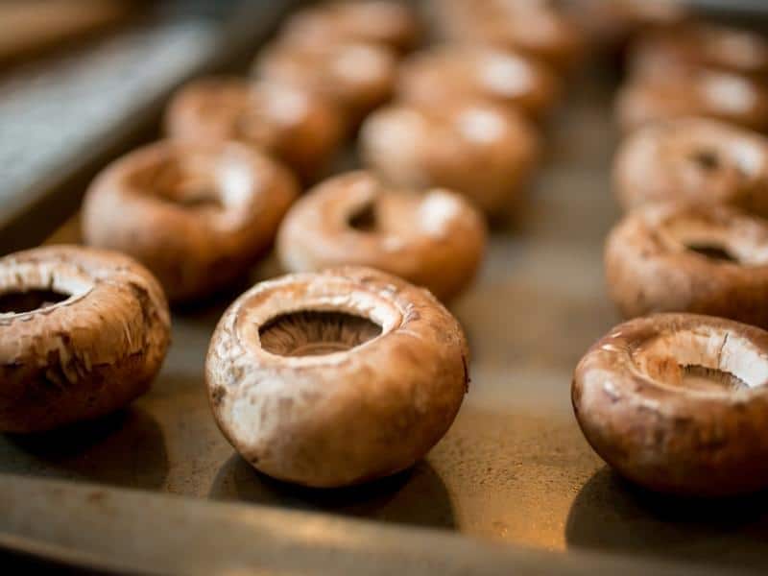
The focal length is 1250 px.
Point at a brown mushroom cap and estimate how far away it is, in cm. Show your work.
Position in the image: (336, 376)
Edges: (207, 384), (465, 365)
Span in pixels = √((465 − 207)² + (384 − 365)²) = 259 px
True span ≈ 4.4 cm
Depth = focal length × true span ÷ span in pixels = 1250 × 4.4 ÷ 259 = 21.2 cm
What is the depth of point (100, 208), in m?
0.28
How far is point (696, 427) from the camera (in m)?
0.20
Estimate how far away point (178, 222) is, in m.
0.27
